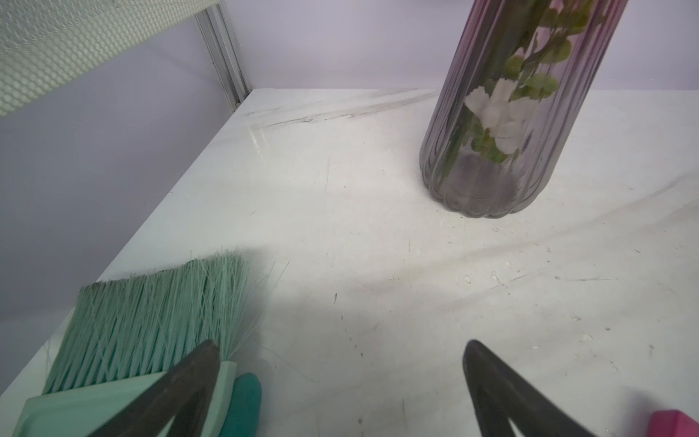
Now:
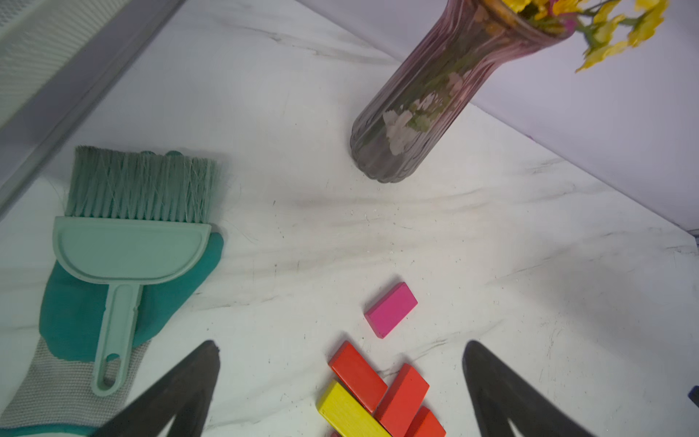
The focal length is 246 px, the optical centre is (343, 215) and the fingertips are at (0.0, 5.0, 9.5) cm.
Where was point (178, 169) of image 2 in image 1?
[190, 282]
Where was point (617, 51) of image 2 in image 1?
out of view
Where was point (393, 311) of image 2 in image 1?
out of view
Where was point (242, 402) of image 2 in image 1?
out of view
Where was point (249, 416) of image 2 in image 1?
out of view
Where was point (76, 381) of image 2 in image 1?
out of view
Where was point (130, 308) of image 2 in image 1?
out of view
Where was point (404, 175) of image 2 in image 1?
[531, 194]
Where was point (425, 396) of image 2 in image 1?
out of view
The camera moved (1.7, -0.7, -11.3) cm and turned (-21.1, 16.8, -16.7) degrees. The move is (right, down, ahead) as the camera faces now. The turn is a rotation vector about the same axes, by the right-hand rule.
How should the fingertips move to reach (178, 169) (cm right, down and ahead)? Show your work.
Same point in image 1: (190, 282)
Lens distortion: small
With the camera's turn undone = (190, 282) rotated by (21.1, -16.8, 16.7) degrees = (60, 123)
Parallax in x = 60 − 178 = -118 px
Pixels from centre = 60 − 343 = -283 px
Depth = (focal length × move right − pixels from centre × move ahead) ÷ parallax = (246 × 1.7 − (-283) × (-11.3)) ÷ (-118) = (418.2 − 3197.9) ÷ (-118) = -2779.7 ÷ (-118) = 23.6 cm
Right of the camera ≈ -15.8 cm
Down from the camera ≈ -4.1 cm
Offset = (right, down, depth) − fingertips = (-15.8, -4.1, 23.6) − (0.0, 5.0, 9.5) = (-15.8, -9.1, 14.1) cm
Between the fingers? no
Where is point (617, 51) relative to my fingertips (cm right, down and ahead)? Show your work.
Same point in image 1: out of view, so can't triangulate
Depth ≈ 12.9 cm
Right of the camera ≈ 14.5 cm
Down from the camera ≈ -8.1 cm
Offset = (right, down, depth) − fingertips = (14.5, -8.1, 12.9) − (0.0, 5.0, 9.5) = (14.5, -13.1, 3.4) cm
Between the fingers? no
